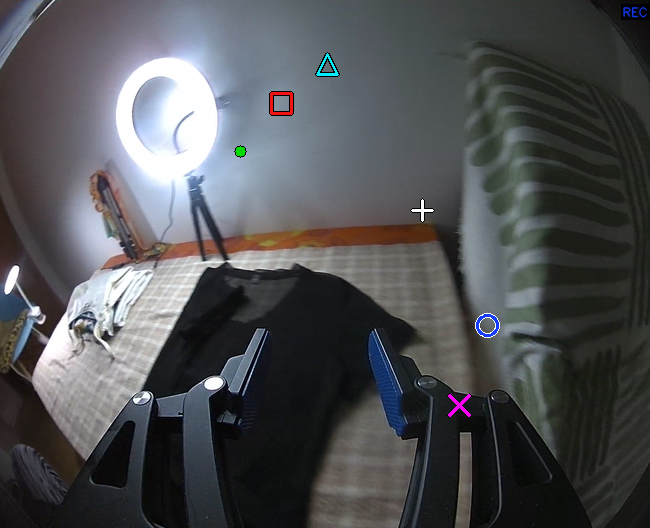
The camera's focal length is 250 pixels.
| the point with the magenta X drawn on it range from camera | 56 millimetres |
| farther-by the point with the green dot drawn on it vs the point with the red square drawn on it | 81 millimetres |
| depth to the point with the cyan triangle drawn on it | 328 millimetres |
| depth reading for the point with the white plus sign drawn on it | 493 millimetres |
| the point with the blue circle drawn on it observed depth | 311 millimetres |
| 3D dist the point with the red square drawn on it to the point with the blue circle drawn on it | 513 millimetres |
